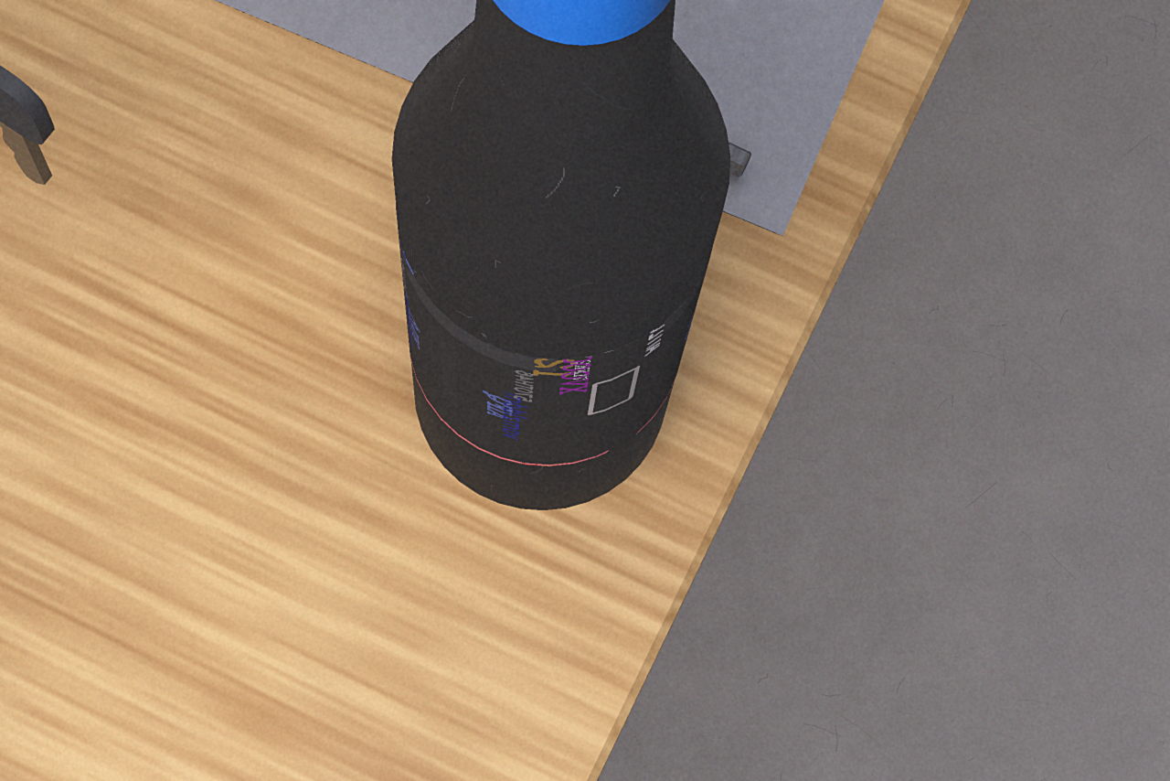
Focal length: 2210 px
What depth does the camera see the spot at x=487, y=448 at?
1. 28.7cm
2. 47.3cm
2. 47.3cm
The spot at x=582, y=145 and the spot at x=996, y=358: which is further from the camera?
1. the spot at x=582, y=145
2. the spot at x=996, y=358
2. the spot at x=996, y=358
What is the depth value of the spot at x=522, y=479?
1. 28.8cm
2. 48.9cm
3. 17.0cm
2. 48.9cm
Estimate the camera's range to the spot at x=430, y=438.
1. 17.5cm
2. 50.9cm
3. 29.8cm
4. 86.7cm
2. 50.9cm
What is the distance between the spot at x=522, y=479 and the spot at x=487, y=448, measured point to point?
1.9cm.
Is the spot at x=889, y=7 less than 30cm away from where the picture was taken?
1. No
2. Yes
1. No
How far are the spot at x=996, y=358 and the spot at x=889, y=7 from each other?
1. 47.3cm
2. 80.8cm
2. 80.8cm
